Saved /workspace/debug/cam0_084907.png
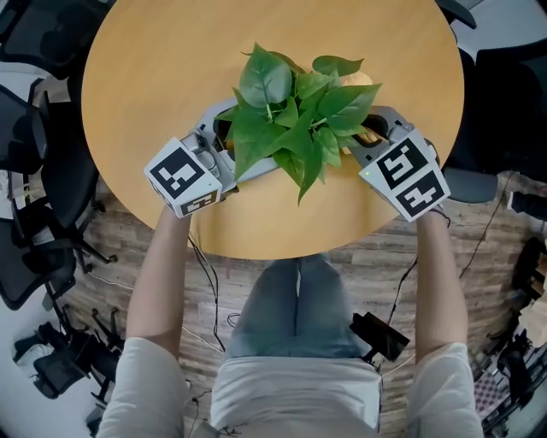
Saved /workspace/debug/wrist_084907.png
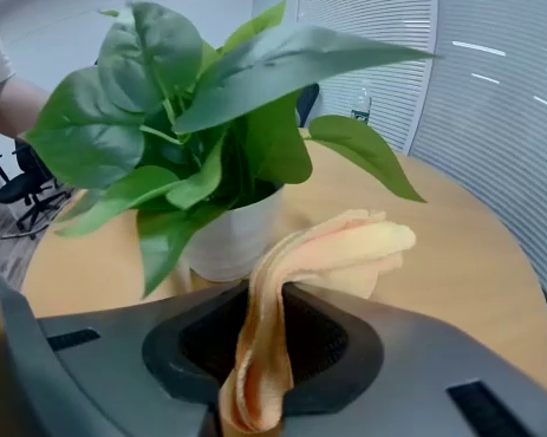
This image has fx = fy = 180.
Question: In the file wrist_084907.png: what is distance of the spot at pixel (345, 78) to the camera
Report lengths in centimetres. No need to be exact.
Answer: about 81 cm

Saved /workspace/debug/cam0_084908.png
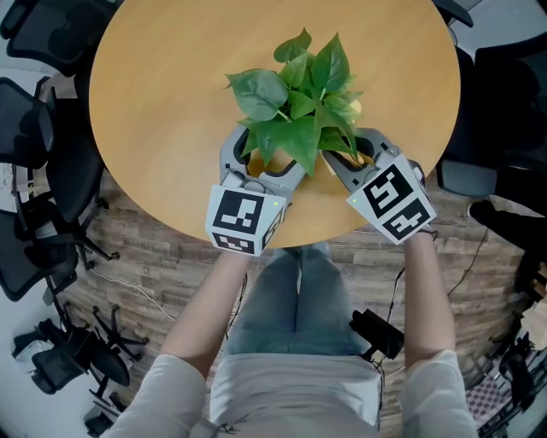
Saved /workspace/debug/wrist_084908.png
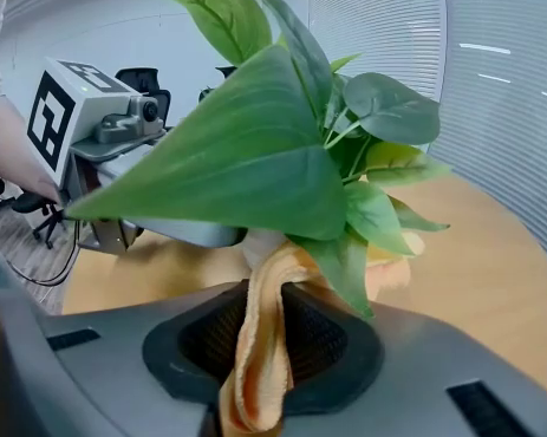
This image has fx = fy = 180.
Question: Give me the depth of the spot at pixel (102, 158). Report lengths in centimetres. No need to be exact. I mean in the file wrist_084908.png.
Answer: about 8 cm

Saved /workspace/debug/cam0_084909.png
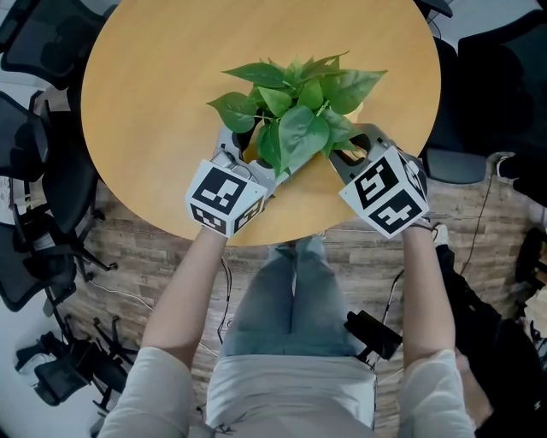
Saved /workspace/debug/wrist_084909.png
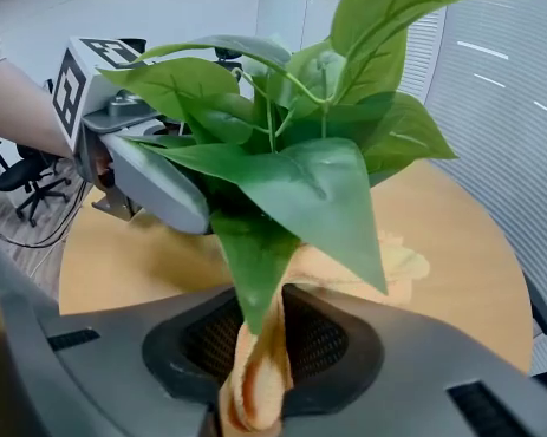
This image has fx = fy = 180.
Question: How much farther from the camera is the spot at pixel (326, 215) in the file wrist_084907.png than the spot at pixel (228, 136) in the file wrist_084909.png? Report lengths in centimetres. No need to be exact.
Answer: 17 cm

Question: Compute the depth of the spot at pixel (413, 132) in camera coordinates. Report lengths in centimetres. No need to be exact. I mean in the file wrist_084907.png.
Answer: about 62 cm

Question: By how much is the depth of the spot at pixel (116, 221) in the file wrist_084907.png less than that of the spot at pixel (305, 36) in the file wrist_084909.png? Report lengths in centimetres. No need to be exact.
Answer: 76 cm

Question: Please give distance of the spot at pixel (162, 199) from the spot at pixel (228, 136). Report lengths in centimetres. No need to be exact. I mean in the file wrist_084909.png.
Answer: about 5 cm

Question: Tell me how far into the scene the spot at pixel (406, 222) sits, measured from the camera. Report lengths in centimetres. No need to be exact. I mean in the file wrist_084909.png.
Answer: about 28 cm

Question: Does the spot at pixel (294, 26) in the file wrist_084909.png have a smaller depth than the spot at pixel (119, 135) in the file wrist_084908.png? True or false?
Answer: false

